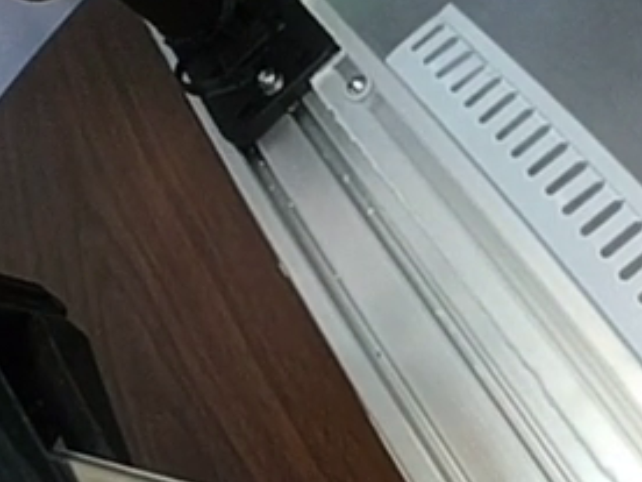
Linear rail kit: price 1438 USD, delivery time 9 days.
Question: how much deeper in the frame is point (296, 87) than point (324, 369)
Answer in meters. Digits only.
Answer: 0.057

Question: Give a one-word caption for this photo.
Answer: Rail

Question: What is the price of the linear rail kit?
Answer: The linear rail kit costs 1438 USD.

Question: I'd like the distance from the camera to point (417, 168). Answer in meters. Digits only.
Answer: 0.313

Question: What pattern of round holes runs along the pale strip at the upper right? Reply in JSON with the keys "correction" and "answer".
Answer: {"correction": "The holes are not round.", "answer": "The pale strip has a row of elongated slots."}

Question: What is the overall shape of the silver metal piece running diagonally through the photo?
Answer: It is a long, straight bar with grooves along its length.

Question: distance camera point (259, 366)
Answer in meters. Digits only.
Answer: 0.323

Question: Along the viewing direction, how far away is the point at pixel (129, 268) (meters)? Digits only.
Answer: 0.394

